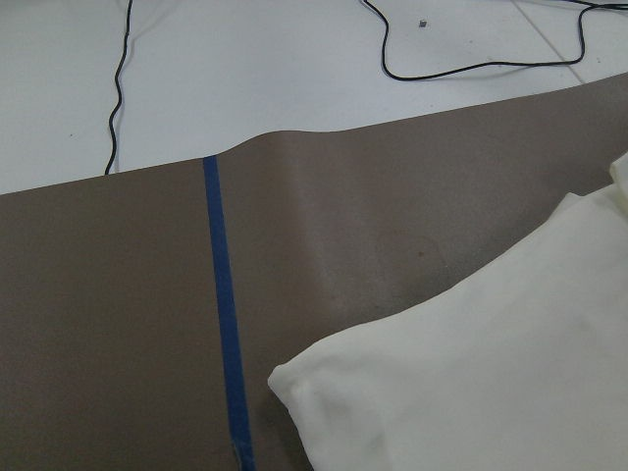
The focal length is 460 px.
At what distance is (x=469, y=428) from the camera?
222 mm

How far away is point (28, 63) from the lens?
1.933 ft

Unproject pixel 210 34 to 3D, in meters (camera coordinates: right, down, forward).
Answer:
(-0.137, -0.268, 0.601)

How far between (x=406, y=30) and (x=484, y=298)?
44.3 centimetres

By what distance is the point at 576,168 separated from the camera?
12.20 inches

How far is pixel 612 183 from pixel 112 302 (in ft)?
1.08

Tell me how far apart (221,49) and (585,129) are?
435 mm

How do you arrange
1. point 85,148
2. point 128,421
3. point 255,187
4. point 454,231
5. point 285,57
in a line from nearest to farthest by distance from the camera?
point 128,421 → point 454,231 → point 255,187 → point 85,148 → point 285,57

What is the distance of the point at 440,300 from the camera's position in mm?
260

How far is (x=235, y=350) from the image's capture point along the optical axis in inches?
9.87

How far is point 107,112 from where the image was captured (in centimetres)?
52.6

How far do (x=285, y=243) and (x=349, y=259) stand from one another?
42mm

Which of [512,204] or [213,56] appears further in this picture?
[213,56]

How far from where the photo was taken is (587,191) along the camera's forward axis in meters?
0.30

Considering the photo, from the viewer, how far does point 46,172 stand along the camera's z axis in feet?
1.57

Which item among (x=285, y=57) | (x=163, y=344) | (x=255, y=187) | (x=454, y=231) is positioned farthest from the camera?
(x=285, y=57)

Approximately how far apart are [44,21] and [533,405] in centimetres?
75.3

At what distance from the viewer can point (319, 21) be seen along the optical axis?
60.7 cm

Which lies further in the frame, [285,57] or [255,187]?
[285,57]

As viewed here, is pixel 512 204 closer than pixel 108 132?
Yes

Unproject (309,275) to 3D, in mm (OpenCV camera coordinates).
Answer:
(-3, 22, 275)

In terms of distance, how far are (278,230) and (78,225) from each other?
0.442 feet

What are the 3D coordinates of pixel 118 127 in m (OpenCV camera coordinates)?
(-0.220, -0.125, 0.511)
